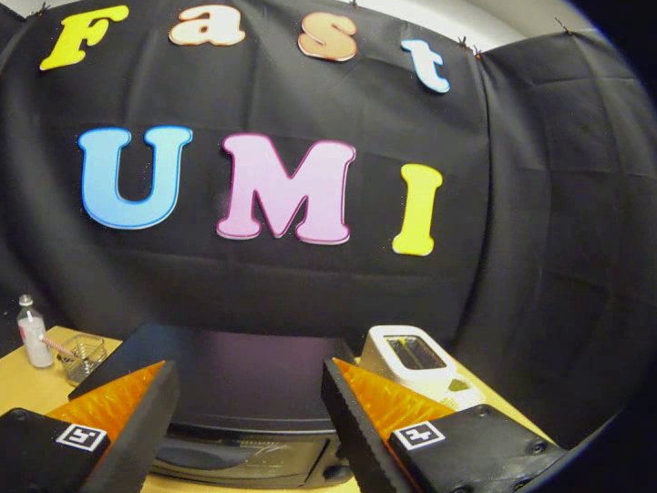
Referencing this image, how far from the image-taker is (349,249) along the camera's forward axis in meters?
0.813

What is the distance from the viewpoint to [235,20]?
62.7cm

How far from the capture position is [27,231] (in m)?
0.498

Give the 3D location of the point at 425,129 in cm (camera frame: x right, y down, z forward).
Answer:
(33.5, -41.7, 86.7)

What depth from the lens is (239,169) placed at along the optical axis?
0.703m

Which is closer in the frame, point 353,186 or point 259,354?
point 259,354

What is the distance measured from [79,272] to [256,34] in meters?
0.950

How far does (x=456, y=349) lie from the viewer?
3.260ft

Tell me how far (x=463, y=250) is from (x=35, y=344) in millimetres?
1200

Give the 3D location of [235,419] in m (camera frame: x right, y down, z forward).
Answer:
(-0.073, 0.185, 0.222)

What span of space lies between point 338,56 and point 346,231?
2.042 feet

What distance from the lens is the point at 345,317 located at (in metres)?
0.827

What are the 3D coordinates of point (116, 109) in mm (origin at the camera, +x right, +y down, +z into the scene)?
(-536, -433, 567)

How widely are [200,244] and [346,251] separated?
0.384m

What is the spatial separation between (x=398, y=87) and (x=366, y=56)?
6.07 inches

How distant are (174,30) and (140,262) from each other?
811 mm

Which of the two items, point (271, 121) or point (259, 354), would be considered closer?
point (259, 354)

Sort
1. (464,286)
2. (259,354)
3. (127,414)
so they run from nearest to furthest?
(127,414)
(259,354)
(464,286)

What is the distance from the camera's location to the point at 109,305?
625mm

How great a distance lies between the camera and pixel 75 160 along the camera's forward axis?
21.58 inches

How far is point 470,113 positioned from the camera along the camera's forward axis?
938 millimetres

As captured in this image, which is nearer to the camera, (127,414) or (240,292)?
(127,414)

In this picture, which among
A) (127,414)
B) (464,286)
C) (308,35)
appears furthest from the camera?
(464,286)
